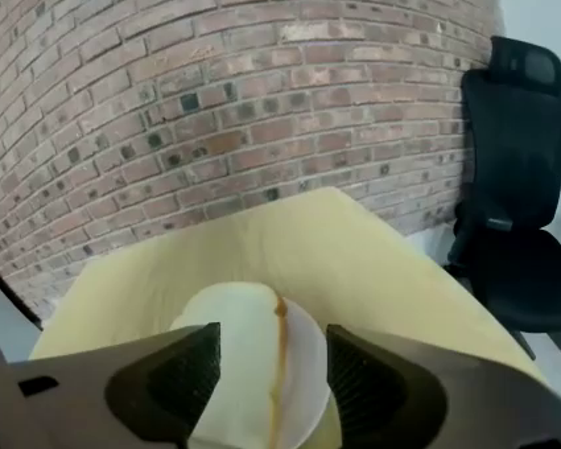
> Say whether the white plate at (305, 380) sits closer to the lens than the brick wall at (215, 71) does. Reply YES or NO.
YES
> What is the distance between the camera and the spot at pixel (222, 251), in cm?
30.5
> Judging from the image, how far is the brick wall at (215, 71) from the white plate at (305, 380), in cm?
60.4
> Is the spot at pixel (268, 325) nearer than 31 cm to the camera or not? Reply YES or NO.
YES
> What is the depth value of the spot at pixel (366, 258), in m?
0.233
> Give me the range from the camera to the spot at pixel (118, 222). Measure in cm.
54.6
